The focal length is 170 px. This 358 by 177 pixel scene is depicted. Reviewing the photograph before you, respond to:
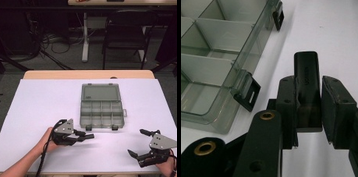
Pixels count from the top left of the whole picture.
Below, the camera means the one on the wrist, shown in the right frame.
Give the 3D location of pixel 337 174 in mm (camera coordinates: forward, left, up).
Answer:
(120, -51, -65)

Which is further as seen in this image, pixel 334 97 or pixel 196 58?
pixel 196 58

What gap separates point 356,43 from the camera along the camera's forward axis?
193 millimetres

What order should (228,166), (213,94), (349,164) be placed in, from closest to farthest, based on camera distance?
(228,166) → (349,164) → (213,94)

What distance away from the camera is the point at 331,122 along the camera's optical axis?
0.079 metres

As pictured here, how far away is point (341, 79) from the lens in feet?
0.549

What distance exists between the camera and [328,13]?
0.771ft

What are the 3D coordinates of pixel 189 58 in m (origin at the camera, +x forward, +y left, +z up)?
(0.158, 0.067, 0.025)

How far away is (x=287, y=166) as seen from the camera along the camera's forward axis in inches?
5.13

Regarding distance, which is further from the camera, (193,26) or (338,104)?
(193,26)

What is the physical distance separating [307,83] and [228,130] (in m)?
0.089

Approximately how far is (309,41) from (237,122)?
0.130 metres

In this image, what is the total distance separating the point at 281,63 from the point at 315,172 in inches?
4.61

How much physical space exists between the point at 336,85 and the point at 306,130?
0.030 metres

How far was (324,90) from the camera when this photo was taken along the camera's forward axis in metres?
0.090

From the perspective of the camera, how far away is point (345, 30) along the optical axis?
0.690 ft

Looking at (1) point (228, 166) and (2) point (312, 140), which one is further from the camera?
(2) point (312, 140)

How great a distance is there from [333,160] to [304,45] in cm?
13.4

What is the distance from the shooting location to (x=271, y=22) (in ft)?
0.714

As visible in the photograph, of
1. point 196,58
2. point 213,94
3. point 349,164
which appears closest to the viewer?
point 349,164

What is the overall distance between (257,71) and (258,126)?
12.9 cm

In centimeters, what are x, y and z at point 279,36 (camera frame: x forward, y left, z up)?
(22.0, -1.4, 6.6)

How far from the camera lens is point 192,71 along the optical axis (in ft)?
0.572
